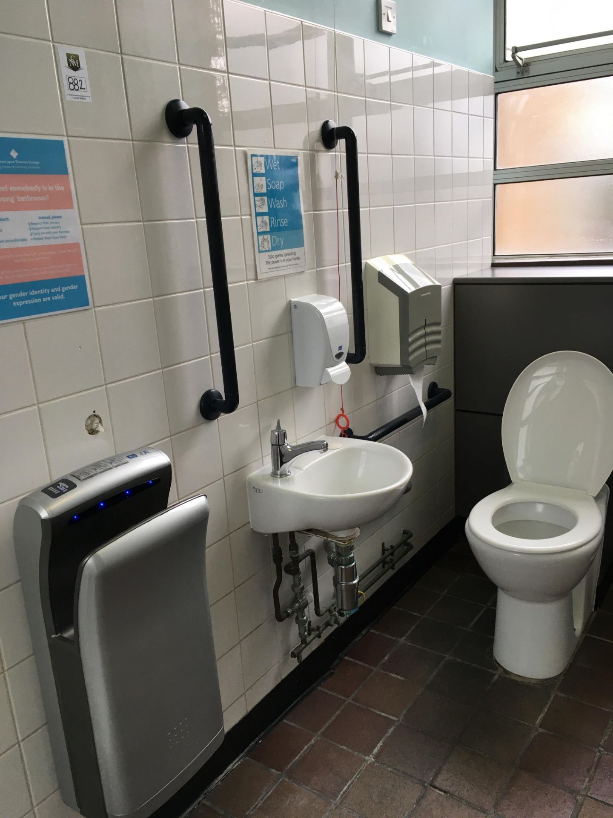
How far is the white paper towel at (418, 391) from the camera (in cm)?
237.9
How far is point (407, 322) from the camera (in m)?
2.15
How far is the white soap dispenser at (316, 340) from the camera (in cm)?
181.4
